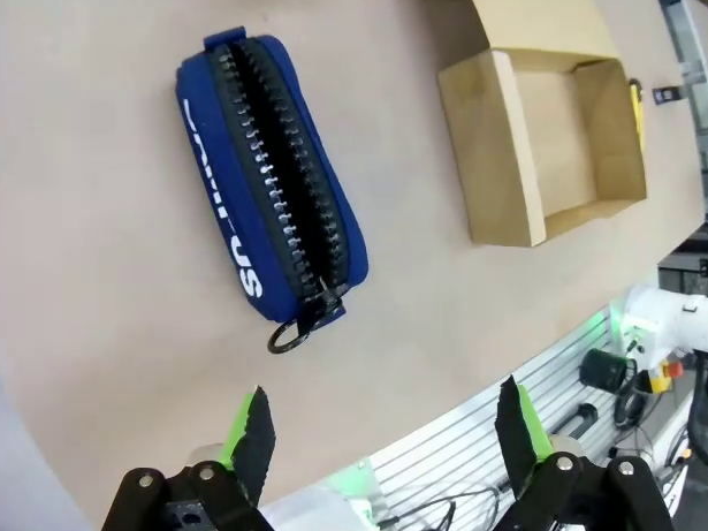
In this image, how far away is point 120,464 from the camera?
306 millimetres

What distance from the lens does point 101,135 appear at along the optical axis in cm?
28.4

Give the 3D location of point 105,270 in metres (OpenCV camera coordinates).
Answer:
(-0.200, 0.003, 0.296)

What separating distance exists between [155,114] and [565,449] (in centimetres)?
34.6

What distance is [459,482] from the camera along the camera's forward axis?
0.626 metres

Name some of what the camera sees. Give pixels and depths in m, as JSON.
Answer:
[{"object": "navy-blue zip pouch", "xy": [269, 184], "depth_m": 0.243}, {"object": "box", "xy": [541, 134], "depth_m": 0.462}]

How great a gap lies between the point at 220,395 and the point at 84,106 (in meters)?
0.272

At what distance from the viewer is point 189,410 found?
32.9cm

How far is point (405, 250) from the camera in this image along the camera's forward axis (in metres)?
0.399

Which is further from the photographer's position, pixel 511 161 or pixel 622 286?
pixel 622 286

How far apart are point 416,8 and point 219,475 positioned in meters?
0.446

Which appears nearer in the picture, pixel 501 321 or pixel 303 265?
pixel 303 265

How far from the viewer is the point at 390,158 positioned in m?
0.384

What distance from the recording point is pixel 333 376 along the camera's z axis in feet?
1.244

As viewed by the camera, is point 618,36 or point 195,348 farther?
point 618,36

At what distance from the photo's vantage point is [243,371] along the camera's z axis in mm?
346

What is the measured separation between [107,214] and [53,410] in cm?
17.8

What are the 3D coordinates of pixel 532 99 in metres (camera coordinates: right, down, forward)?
(0.218, -0.204, 0.453)
